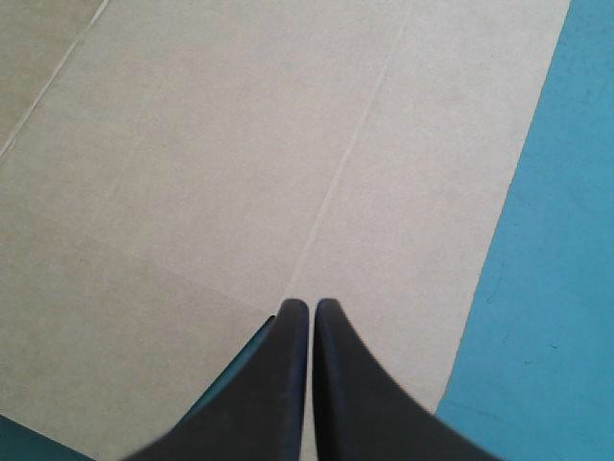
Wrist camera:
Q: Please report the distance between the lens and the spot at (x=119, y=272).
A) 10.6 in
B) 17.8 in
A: A
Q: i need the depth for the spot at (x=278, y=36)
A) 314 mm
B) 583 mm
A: A
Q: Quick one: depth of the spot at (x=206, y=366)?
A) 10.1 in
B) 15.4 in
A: A
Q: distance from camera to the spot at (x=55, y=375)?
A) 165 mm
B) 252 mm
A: B
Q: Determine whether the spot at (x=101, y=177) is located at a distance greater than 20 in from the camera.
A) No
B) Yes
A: A
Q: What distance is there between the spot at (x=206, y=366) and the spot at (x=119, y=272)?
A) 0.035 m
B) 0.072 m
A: B
